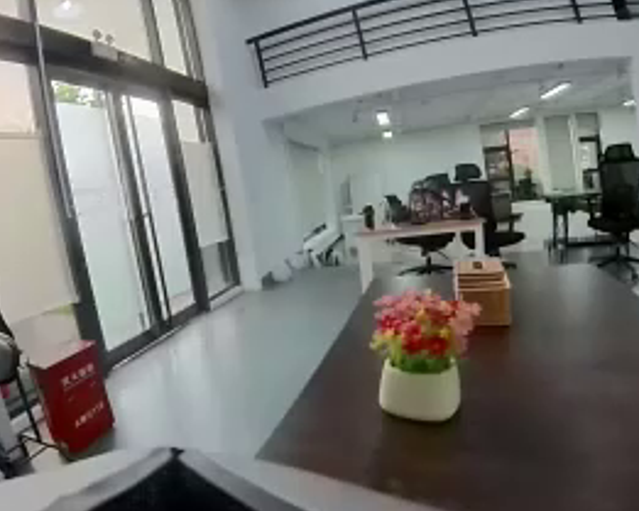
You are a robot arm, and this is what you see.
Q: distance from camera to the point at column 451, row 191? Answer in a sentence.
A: The point at column 451, row 191 lies at roughly 3476 millimetres from the camera.
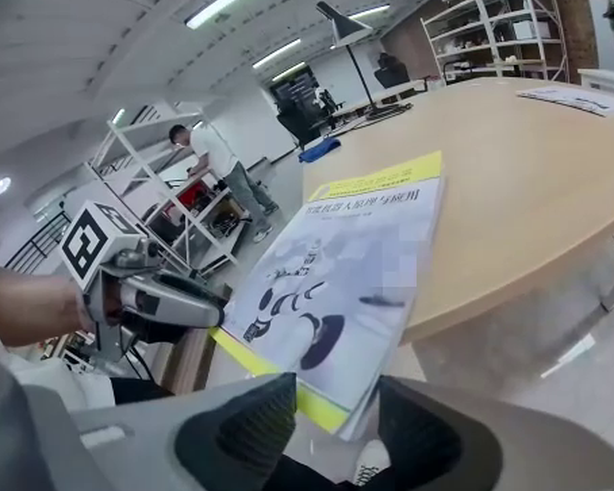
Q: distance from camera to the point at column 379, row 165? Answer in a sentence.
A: The point at column 379, row 165 lies at roughly 301 millimetres from the camera.
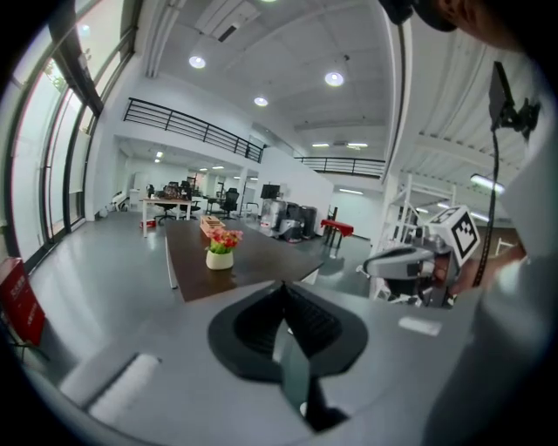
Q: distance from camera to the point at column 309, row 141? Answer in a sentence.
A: The point at column 309, row 141 lies at roughly 7720 millimetres from the camera.
